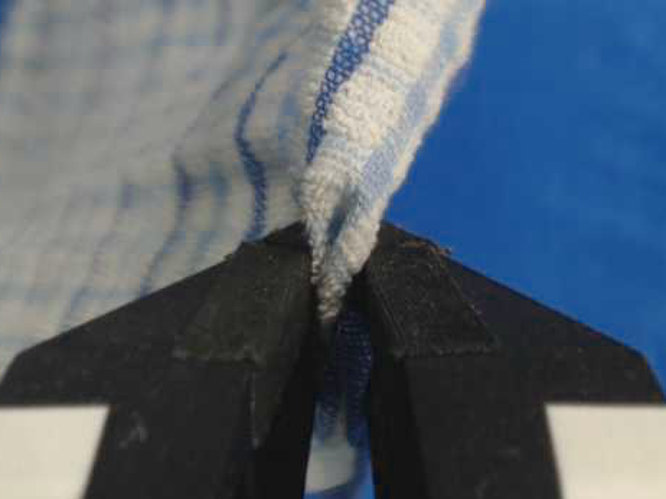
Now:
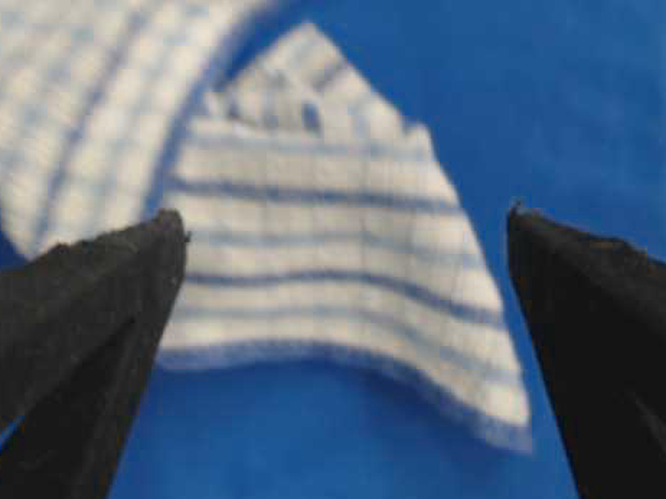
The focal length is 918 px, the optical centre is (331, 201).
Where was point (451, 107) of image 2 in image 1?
[482, 173]
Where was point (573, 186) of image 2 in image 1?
[591, 249]
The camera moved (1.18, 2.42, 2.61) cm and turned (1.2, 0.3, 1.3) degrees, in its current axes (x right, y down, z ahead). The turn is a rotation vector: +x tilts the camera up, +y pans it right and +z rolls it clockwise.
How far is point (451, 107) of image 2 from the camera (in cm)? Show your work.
Match in image 1: (482, 173)
Lens distortion: small
Corrected for the turn = (482, 173) rotated by (-1.2, -0.3, -1.3) degrees = (477, 189)
Disparity in y = 189 - 107 = 82 px
Pixels from centre = 189 - 201 = -12 px
Depth = (focal length * move down - pixels from centre * move ahead) / disparity = (918 * 2.42 - (-12) * 2.61) / 82 = (2221.56 - (-31.32)) / 82 = 2252.88 / 82 = 27.5 cm
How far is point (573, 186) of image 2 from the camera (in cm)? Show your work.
Match in image 1: (591, 249)
Lens distortion: small
Corrected for the turn = (591, 249) rotated by (-1.2, -0.3, -1.3) degrees = (587, 262)
Disparity in y = 262 - 186 = 76 px
Pixels from centre = 262 - 201 = 61 px
Depth = (focal length * move down - pixels from centre * move ahead) / disparity = (918 * 2.42 - 61 * 2.61) / 76 = (2221.56 - 159.21) / 76 = 2062.35 / 76 = 27.1 cm
